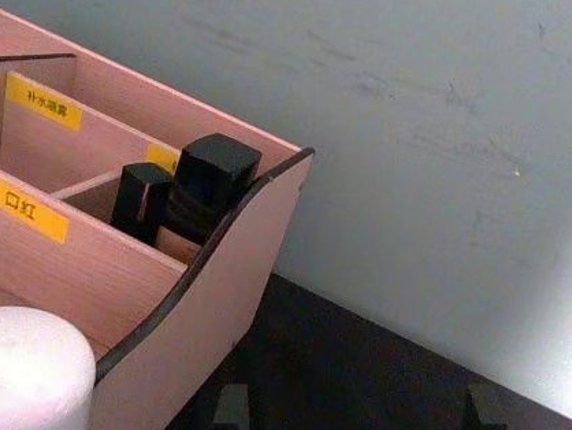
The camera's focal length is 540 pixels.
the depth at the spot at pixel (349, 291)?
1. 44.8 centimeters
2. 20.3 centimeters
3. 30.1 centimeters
1
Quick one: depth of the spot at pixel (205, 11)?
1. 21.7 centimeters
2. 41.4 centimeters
2
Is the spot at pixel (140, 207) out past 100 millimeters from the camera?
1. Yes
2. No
1
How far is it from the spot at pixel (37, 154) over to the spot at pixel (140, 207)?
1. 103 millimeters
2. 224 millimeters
1
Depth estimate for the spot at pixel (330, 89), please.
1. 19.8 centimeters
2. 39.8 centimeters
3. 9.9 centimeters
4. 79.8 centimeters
2
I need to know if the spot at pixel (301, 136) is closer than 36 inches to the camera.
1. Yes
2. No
1
